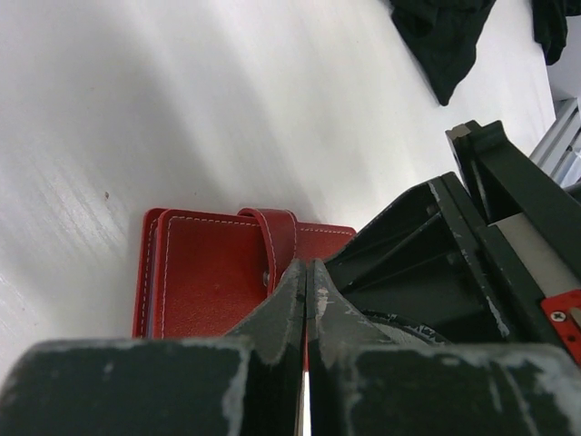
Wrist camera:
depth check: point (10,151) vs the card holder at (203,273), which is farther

The card holder at (203,273).

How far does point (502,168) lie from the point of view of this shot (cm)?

Around 11.3 cm.

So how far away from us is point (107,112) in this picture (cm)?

Around 15.1 cm.

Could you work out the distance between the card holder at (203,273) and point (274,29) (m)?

Around 0.126 m.

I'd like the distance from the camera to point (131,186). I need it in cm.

Around 15.6 cm.

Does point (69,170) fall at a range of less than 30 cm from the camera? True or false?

True.

